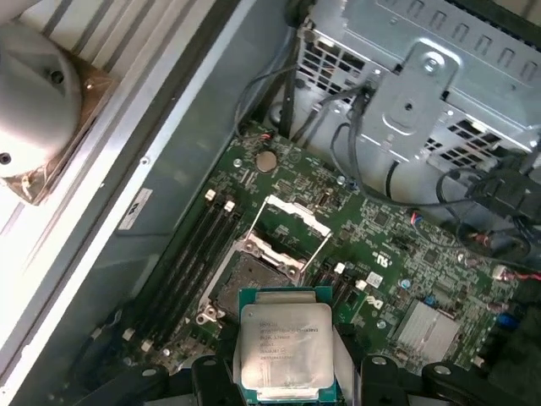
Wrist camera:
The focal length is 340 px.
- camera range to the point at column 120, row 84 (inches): 14.0
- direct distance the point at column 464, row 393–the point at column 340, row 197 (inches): 9.2
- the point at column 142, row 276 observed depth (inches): 12.4
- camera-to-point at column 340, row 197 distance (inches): 12.7
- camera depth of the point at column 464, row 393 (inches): 3.8
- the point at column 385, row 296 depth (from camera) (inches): 12.4
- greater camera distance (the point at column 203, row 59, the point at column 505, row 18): point at column 505, row 18
